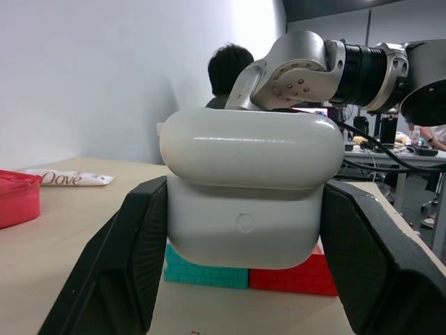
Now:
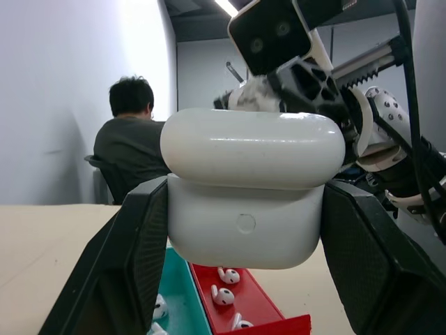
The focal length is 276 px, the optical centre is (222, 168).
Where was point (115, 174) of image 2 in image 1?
hidden
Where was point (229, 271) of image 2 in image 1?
hidden
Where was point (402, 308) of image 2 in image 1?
on the gripper
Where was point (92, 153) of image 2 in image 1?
hidden
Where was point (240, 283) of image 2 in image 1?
hidden
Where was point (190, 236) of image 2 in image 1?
moved
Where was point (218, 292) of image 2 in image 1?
hidden
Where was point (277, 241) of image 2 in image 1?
moved
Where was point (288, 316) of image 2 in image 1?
hidden
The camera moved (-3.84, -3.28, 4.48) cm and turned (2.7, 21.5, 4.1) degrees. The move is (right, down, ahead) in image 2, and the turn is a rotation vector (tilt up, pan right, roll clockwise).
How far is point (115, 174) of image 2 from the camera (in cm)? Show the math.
Same point in image 1: hidden, so can't triangulate
Estimated depth ≈ 93.1 cm
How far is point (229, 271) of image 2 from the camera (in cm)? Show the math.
Same point in image 1: hidden, so can't triangulate
Estimated depth ≈ 31.7 cm
